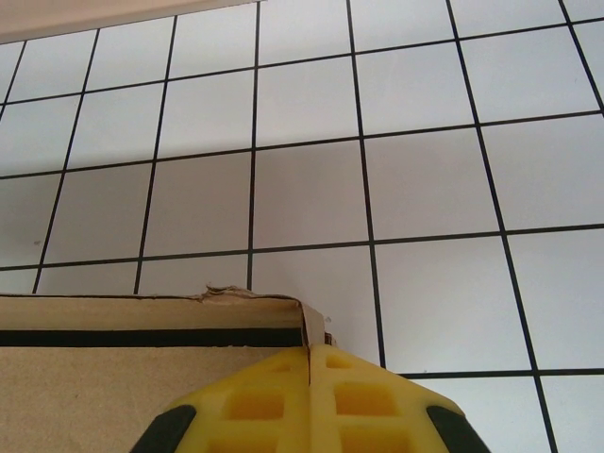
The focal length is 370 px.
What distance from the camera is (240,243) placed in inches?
12.42

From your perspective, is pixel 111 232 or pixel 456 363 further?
pixel 111 232

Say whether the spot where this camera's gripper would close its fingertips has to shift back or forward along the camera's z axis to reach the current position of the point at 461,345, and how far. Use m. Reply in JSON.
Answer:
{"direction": "forward", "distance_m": 0.167}

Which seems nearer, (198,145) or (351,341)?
(351,341)

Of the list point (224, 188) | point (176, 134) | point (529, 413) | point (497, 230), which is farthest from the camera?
point (176, 134)

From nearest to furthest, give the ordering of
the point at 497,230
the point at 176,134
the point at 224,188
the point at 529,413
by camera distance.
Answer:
the point at 529,413 < the point at 497,230 < the point at 224,188 < the point at 176,134

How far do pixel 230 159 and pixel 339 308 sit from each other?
17.0 cm

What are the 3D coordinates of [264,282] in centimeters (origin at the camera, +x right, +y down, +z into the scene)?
(-3.0, 4.2, 29.9)

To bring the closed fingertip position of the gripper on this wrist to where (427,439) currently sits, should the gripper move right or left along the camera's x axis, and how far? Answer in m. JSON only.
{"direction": "right", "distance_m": 0.016}

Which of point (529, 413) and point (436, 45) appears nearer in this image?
point (529, 413)

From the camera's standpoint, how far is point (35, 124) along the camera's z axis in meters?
0.41

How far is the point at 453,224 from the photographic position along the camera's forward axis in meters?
0.29

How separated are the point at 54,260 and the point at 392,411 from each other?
0.37 metres

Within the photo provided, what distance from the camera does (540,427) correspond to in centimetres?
23.5

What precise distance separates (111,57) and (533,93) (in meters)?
0.44

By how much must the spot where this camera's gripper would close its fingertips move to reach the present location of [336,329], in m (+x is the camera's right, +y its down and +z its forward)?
(0.024, 0.039, 0.184)

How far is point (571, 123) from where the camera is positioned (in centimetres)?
30.7

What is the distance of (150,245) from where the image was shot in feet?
1.08

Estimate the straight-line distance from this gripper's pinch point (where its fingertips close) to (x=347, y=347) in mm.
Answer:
188

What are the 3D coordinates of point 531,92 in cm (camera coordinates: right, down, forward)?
(20.1, -12.0, 32.3)

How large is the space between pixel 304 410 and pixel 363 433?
0.035ft

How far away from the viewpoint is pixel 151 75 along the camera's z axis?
1.328 ft

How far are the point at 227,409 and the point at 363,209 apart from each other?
255mm

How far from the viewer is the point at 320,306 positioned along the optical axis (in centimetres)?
28.5

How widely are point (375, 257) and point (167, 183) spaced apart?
0.20 metres

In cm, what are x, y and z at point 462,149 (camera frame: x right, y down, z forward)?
(13.6, -6.8, 31.4)

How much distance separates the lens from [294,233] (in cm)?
31.1
